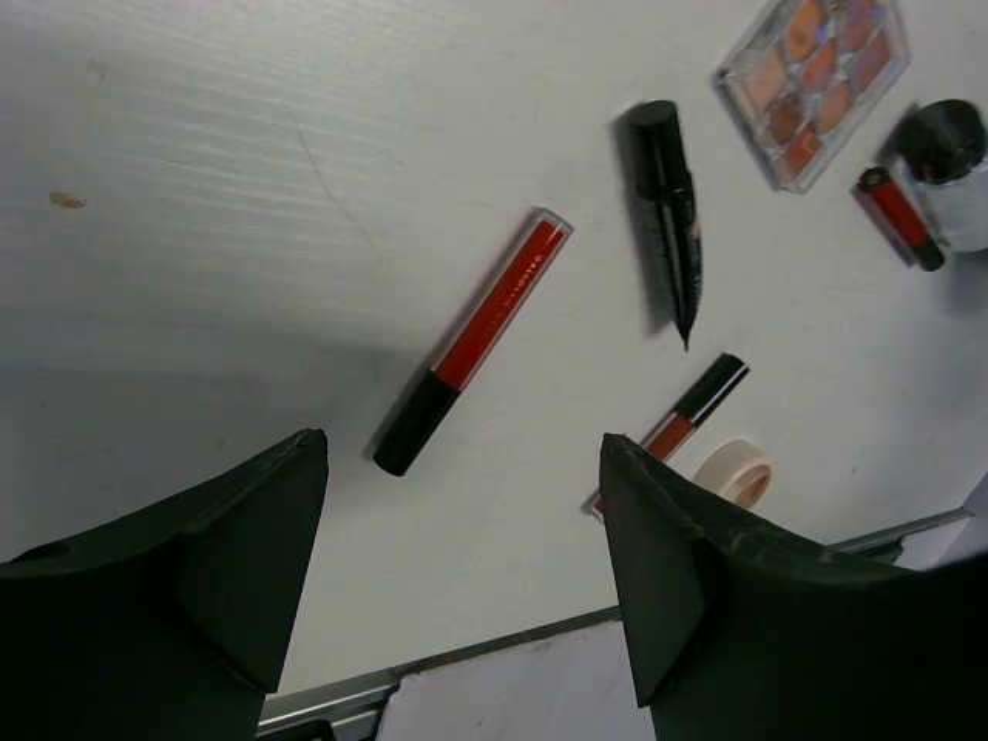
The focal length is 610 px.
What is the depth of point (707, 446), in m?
0.332
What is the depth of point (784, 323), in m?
0.308
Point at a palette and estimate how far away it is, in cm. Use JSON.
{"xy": [811, 70], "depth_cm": 22.1}
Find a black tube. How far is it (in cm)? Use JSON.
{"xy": [667, 216], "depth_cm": 20.8}
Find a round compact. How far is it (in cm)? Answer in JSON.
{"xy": [740, 471], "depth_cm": 33.2}
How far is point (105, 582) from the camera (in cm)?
6.4
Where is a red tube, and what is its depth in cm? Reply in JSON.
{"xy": [480, 338], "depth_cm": 20.5}
